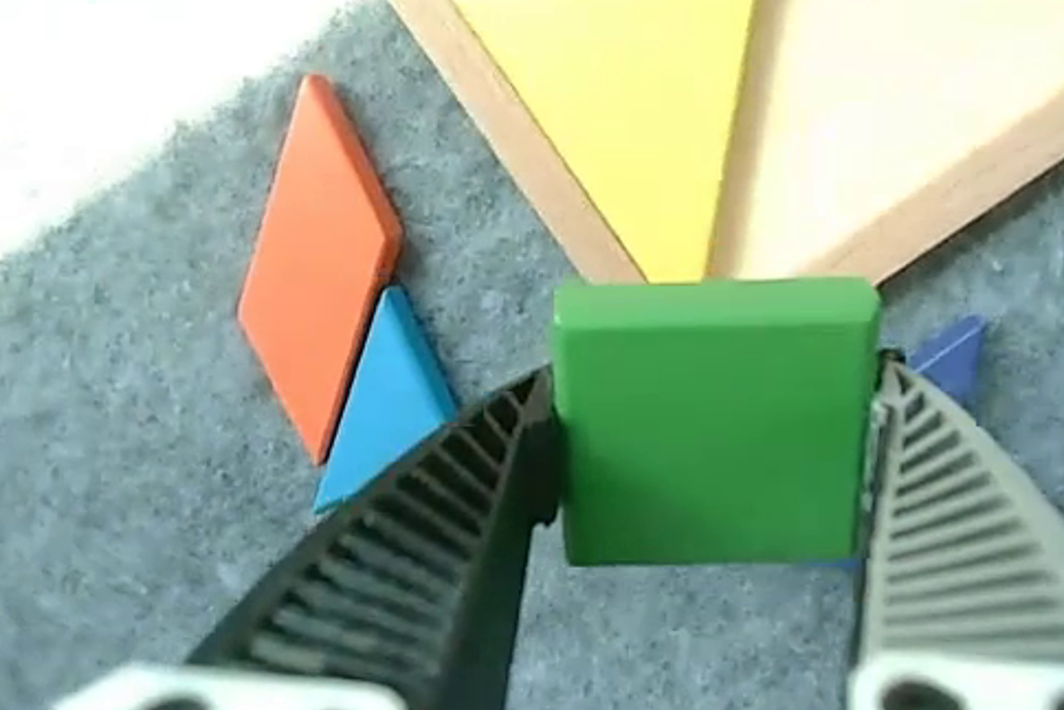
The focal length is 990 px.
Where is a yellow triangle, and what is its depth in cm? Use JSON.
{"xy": [616, 29], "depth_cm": 17.6}
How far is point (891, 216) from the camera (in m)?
0.176
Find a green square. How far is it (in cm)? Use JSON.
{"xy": [715, 398], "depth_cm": 11.4}
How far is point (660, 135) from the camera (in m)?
0.176
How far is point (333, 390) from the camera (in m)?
0.192
